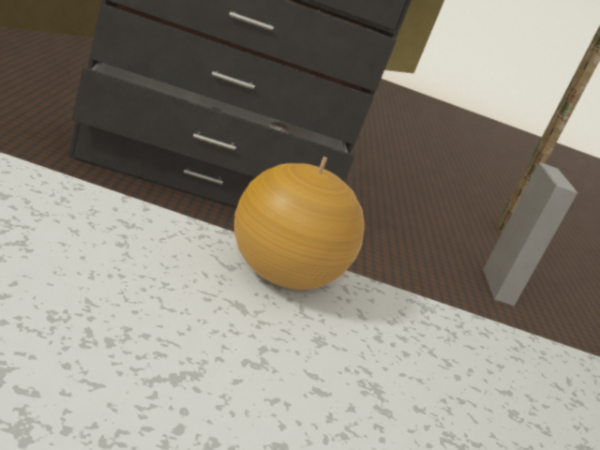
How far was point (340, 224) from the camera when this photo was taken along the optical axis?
15.61 inches

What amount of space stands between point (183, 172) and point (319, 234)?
5.489 feet

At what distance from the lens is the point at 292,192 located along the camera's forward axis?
1.294ft

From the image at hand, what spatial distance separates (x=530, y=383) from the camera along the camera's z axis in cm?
42.9

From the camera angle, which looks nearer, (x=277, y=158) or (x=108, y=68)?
(x=277, y=158)

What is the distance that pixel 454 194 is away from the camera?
2943 mm

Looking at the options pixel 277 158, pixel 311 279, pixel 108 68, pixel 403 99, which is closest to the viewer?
pixel 311 279

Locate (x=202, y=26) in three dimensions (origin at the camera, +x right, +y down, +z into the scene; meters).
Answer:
(-0.251, -0.507, 1.768)

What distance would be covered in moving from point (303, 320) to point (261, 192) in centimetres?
7.9

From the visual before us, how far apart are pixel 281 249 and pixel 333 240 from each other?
1.18 inches

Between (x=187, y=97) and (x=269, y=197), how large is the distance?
1718mm

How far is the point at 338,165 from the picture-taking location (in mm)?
1881

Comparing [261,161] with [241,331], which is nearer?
[241,331]

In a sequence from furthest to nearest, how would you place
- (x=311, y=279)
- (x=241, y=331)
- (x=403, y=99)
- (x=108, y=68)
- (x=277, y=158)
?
1. (x=403, y=99)
2. (x=108, y=68)
3. (x=277, y=158)
4. (x=311, y=279)
5. (x=241, y=331)

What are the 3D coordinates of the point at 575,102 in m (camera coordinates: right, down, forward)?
(0.992, -0.441, 2.491)

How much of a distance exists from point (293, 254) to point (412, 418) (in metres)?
0.109

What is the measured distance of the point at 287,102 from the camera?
6.097 feet

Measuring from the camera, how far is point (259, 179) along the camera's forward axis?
0.413m

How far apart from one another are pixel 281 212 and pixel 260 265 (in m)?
0.037

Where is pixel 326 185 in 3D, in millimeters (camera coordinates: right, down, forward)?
(16, -23, 404)

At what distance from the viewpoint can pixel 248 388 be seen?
33.5 cm

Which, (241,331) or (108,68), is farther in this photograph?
(108,68)

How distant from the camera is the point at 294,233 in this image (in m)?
0.389
